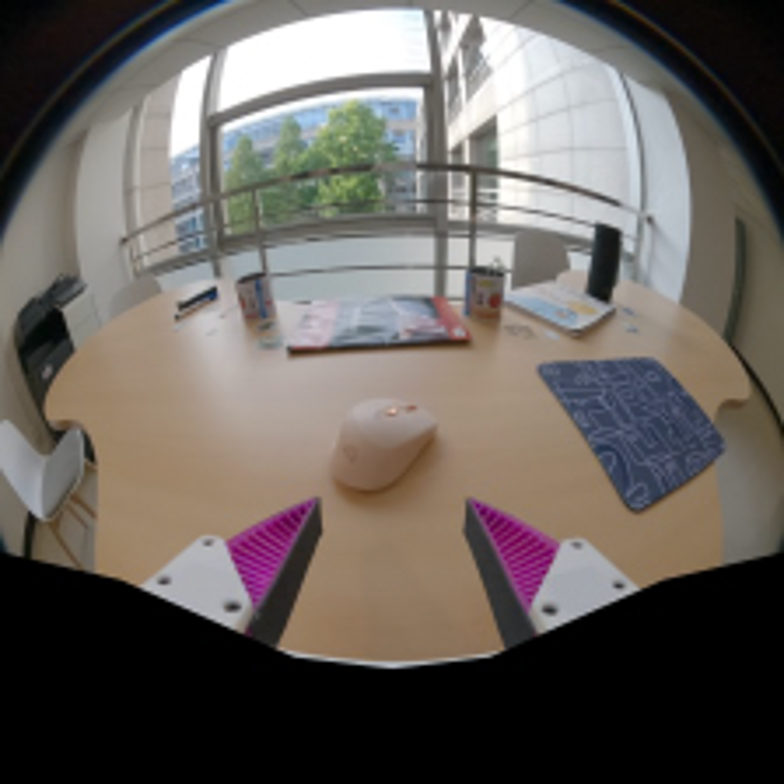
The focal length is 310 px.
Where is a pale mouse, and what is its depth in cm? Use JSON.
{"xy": [379, 439], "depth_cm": 25.6}
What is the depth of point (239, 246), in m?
1.743
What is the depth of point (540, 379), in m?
0.372
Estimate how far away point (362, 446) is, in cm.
25.3
